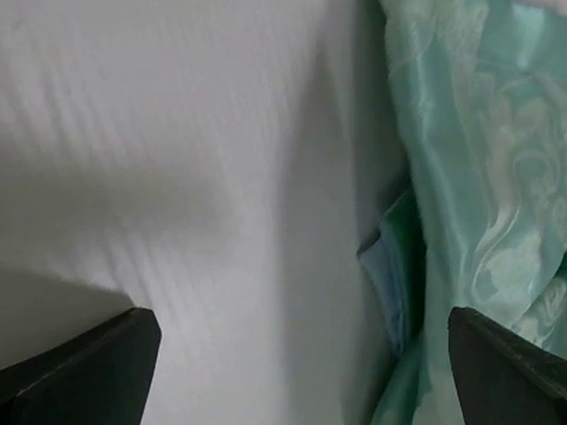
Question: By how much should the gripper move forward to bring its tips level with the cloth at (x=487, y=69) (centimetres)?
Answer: Still 12.7 centimetres.

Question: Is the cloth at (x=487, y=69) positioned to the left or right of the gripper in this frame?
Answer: My answer: right.

